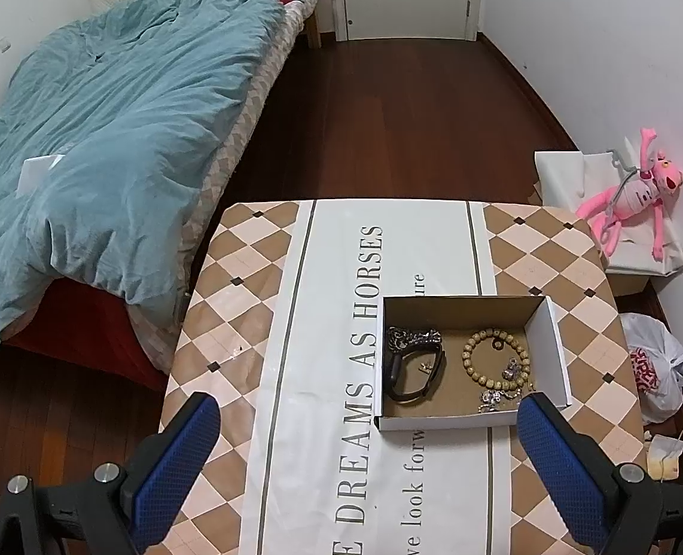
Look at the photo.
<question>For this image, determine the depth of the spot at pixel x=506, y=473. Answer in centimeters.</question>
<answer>around 30.5 cm</answer>
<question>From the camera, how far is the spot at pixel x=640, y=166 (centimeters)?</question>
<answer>around 68.6 cm</answer>
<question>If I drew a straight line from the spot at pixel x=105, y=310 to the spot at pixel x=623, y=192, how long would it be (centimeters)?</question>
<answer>around 116.1 cm</answer>
